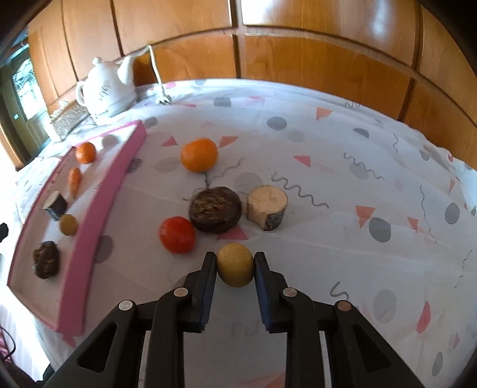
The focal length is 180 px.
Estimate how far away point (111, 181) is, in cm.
17.3
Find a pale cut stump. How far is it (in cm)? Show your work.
Position in the image: (267, 207)
Edges: (258, 225), (272, 185)
Span in the image = sqrt((272 - 258)^2 + (225 - 185)^2) = 42 px
Real span ≈ 3.6 cm
Depth = focal length * real span / span in the image = 180 * 3.6 / 42 = 15.4 cm
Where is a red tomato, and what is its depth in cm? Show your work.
Position in the image: (176, 233)
Edges: (158, 235), (196, 235)
Span in the image = 196 - 158 = 38 px
Real span ≈ 3.0 cm
Depth = focal length * real span / span in the image = 180 * 3.0 / 38 = 14.2 cm
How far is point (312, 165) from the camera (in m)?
0.202
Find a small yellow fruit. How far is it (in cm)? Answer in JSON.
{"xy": [236, 265], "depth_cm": 10.6}
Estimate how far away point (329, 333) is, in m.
0.058
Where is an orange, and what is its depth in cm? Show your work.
Position in the image: (198, 154)
Edges: (183, 164), (217, 147)
Span in the image = sqrt((217 - 183)^2 + (164 - 147)^2) = 38 px
Real span ≈ 4.1 cm
Depth = focal length * real span / span in the image = 180 * 4.1 / 38 = 19.4 cm
